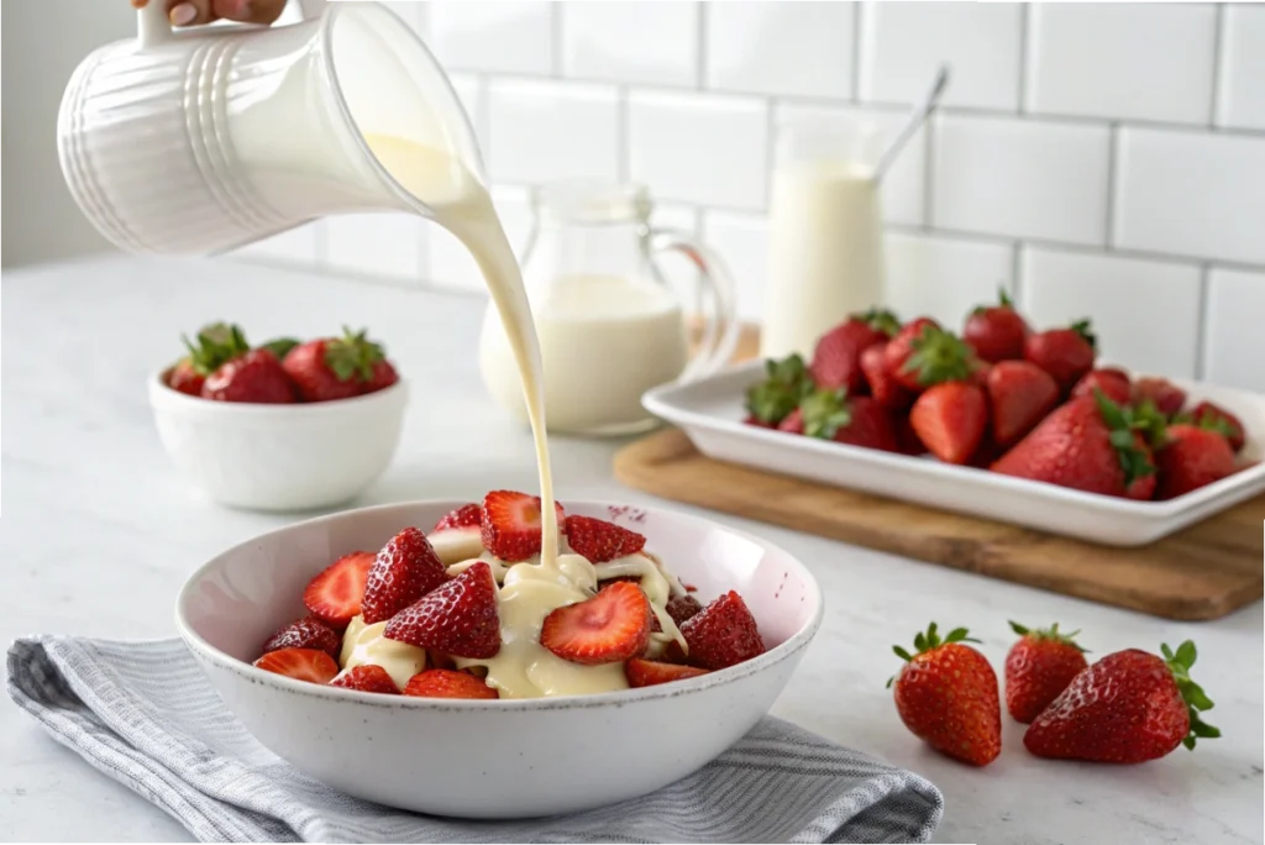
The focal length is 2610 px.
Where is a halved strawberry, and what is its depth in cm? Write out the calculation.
Location: (453, 618)
Opposite edges: (387, 638), (494, 603)
Size in pixels = √((494 - 387)² + (638 - 603)²) = 113 px
Real size ≈ 3.2 cm
Distance = focal length × real size / size in pixels = 2610 × 3.2 / 113 = 73.9 cm
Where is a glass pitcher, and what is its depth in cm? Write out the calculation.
Location: (607, 310)
Opposite edges: (588, 434), (629, 187)
Size in pixels = √((629 - 588)² + (434 - 187)²) = 250 px
Real size ≈ 11.0 cm
Distance = focal length × real size / size in pixels = 2610 × 11.0 / 250 = 114.8 cm
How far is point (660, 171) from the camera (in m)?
1.385
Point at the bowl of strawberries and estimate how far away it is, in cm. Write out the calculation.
Location: (499, 646)
Opposite edges: (192, 651), (808, 641)
Size in pixels = √((808 - 192)² + (651 - 641)²) = 616 px
Real size ≈ 17.4 cm
Distance = focal length × real size / size in pixels = 2610 × 17.4 / 616 = 73.7 cm
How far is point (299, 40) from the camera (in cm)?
81.2
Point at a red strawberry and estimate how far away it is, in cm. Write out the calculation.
Location: (1124, 710)
Opposite edges: (1023, 739), (1198, 688)
Size in pixels = √((1198 - 1023)² + (739 - 688)²) = 182 px
Real size ≈ 5.4 cm
Distance = focal length × real size / size in pixels = 2610 × 5.4 / 182 = 77.4 cm
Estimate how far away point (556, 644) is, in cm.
73.1
